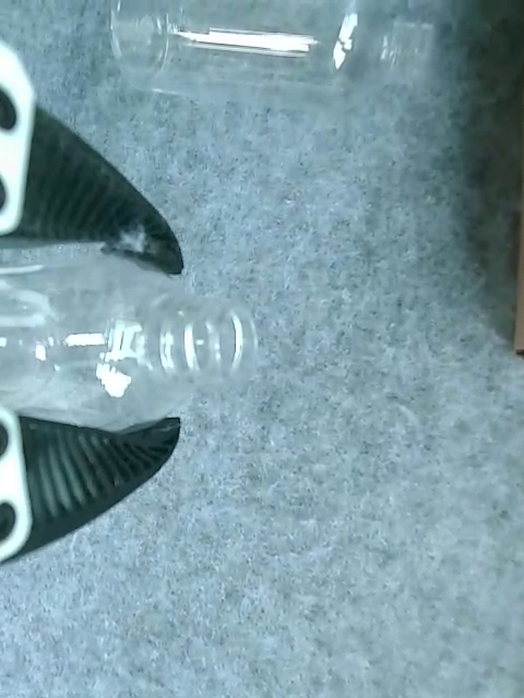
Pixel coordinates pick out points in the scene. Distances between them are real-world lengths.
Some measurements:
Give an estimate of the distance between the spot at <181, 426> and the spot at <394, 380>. 3.6 in
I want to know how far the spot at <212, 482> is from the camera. 8.2 in
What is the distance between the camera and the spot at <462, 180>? 6.9 in
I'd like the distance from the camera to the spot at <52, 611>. 9.2 in
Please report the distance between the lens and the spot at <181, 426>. 8.3 in
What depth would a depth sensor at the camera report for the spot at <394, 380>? 7.3 in
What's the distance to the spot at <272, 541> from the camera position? 7.9 in
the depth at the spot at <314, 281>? 7.6 in
